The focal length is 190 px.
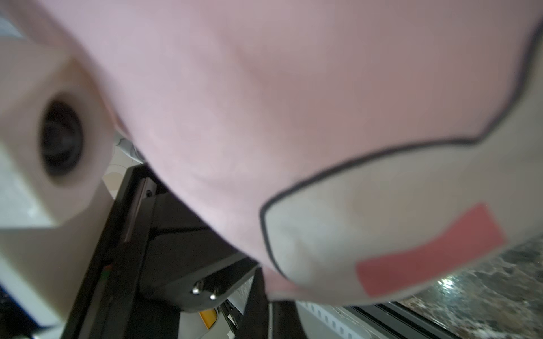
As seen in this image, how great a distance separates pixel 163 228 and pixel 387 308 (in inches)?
8.43

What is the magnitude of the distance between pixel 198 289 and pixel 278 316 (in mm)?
53

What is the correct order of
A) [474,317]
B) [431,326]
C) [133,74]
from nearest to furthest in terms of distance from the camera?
[133,74]
[474,317]
[431,326]

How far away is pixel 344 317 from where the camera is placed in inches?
9.30

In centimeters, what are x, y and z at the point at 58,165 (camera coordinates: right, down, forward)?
(-5.9, -0.1, 5.3)

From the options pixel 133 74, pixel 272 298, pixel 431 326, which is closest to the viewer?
pixel 133 74

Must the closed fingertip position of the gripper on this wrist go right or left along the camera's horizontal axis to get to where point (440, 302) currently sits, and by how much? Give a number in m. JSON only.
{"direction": "right", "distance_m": 0.131}

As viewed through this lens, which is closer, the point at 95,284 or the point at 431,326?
the point at 95,284

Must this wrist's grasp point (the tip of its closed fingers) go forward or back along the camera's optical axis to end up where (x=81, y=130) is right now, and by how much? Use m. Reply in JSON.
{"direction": "back", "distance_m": 0.038}

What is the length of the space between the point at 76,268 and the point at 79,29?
90mm

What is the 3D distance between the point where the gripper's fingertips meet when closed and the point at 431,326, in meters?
0.167

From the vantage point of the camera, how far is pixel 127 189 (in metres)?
0.114

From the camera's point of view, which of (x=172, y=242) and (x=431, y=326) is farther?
(x=431, y=326)

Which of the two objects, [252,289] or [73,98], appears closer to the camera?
[73,98]

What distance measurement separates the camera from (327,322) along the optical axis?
0.882ft

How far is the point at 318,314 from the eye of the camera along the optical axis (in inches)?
10.95

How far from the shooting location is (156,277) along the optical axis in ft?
0.265

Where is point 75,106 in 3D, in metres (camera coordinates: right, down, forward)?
(-0.054, -0.016, 0.053)

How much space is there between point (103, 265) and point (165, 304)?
33 millimetres

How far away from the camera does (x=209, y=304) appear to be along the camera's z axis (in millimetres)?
116

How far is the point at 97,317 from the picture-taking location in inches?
2.86

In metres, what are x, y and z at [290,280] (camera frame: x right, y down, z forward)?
(0.007, 0.037, 0.067)

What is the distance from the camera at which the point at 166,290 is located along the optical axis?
0.272 ft

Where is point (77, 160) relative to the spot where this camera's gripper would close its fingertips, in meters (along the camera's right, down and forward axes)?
(-0.059, -0.053, -0.037)

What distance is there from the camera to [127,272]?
8.1 cm

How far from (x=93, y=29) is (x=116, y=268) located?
0.278 ft
